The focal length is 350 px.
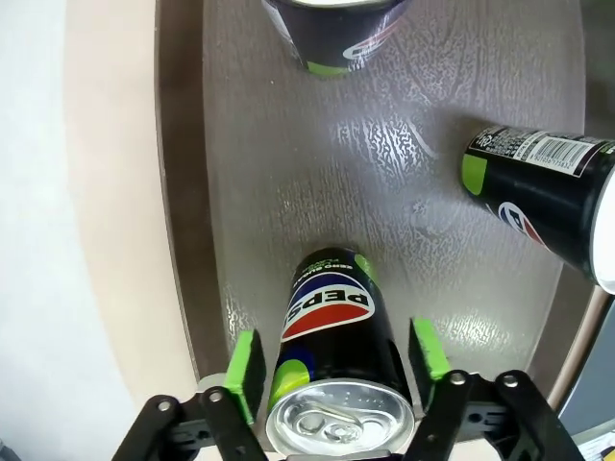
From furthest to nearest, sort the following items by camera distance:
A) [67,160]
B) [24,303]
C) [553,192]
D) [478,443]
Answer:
[478,443], [24,303], [67,160], [553,192]

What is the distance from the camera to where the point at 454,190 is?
19.5 centimetres

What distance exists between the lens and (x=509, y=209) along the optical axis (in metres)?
0.138

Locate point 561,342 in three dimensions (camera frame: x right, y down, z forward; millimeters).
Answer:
(202, 85, 216)

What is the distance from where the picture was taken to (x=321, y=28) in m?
0.083

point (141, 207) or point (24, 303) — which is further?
point (24, 303)

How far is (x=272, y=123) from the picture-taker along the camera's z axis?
0.614 feet

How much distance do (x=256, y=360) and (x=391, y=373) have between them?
5.7cm

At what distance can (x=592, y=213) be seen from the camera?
0.264ft

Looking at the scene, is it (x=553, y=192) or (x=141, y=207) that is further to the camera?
(x=141, y=207)

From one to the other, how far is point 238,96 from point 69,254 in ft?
0.580

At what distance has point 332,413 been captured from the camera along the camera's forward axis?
10.8 cm

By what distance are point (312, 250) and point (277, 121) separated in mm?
79

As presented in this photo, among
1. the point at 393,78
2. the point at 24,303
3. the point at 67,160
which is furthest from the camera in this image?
the point at 24,303

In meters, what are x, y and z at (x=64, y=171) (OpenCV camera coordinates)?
(-0.172, -0.045, 0.202)

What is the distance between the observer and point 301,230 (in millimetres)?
208

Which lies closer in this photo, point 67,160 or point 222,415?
point 222,415

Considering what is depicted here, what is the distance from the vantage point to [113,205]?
20.9cm

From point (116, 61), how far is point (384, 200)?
7.37 inches

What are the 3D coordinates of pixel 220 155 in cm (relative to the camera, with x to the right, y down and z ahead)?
(-5.0, -4.7, 19.4)

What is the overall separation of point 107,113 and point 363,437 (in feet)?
0.737

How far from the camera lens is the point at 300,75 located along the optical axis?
177mm

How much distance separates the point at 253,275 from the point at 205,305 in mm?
38
